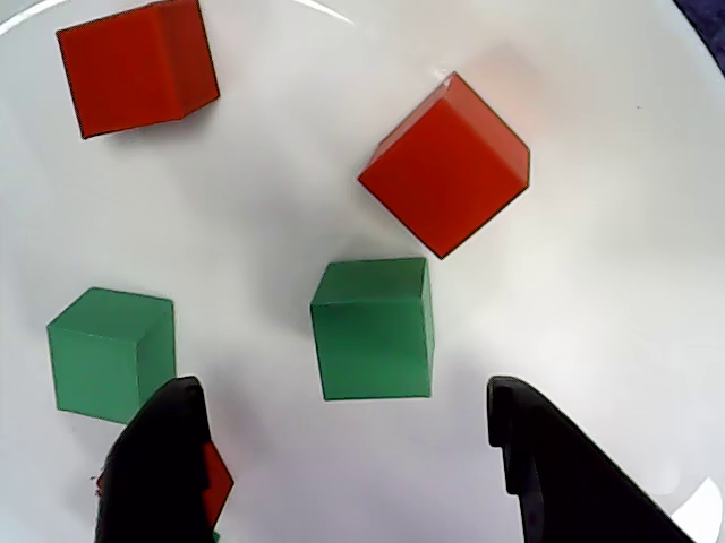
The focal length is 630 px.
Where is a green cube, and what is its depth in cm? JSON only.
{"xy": [370, 304], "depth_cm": 10.8}
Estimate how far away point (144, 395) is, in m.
0.119
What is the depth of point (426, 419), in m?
0.137
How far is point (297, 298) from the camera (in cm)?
12.8
